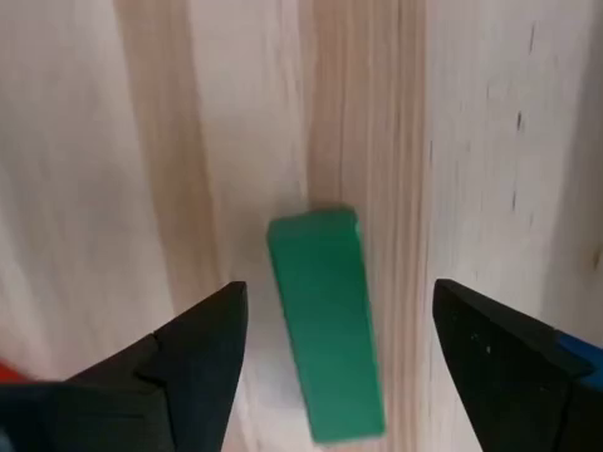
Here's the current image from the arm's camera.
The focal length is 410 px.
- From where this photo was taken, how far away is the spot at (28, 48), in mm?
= 103
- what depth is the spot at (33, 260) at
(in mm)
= 125
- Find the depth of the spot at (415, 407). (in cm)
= 14.9
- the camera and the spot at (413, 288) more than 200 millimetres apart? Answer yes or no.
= No.
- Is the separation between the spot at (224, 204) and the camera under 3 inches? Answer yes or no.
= No.
